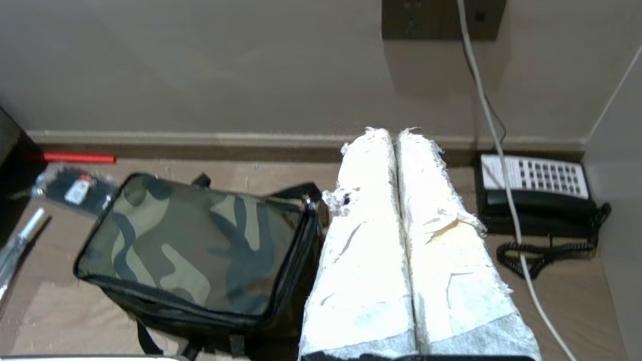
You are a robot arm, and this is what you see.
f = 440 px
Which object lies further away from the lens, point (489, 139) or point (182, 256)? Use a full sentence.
From the camera's viewpoint, the farther of point (489, 139) and point (182, 256) is point (489, 139).
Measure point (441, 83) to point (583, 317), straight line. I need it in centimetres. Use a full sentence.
Measured point to point, point (441, 83) and point (583, 317) are 45.8 centimetres apart.
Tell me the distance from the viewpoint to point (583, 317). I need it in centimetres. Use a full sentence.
The distance from the camera to point (583, 317) is 70.2 centimetres.
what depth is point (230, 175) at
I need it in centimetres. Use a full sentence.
Point (230, 175) sits 94.7 centimetres from the camera.
